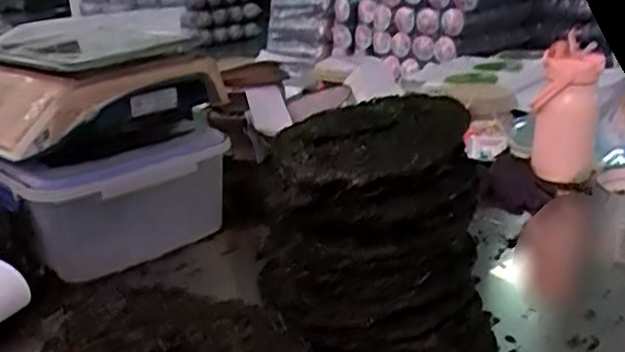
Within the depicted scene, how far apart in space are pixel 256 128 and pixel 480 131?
1.369 feet

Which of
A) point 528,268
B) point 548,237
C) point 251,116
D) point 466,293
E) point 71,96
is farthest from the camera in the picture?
point 251,116

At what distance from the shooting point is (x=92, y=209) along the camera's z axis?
859 mm

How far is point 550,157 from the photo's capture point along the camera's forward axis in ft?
3.632

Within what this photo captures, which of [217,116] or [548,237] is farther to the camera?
[217,116]

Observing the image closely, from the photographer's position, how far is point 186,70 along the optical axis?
97.0cm

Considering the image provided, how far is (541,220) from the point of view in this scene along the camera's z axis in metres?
1.022

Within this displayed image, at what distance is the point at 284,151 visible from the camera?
679 mm

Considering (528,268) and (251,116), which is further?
(251,116)

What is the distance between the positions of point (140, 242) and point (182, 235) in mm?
61

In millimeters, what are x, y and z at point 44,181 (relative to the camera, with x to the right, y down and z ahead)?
(-327, 7, 821)

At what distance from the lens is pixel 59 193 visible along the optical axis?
82.5 centimetres

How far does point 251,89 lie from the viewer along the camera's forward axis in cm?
126.0

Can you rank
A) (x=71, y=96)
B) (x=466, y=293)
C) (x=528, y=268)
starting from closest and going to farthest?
(x=466, y=293) → (x=71, y=96) → (x=528, y=268)

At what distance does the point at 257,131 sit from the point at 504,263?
20.23 inches

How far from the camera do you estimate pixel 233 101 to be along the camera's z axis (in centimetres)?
123.2

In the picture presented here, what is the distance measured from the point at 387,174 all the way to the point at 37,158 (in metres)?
0.442

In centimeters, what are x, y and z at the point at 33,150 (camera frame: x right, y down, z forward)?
(-33.5, -3.0, 80.9)

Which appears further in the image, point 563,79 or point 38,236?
point 563,79

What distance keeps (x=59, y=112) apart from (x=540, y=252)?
0.646 m

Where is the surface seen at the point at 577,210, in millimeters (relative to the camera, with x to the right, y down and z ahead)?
(400, 53, 1034)

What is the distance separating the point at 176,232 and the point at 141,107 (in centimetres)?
19.5

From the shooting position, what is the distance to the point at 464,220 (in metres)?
0.647
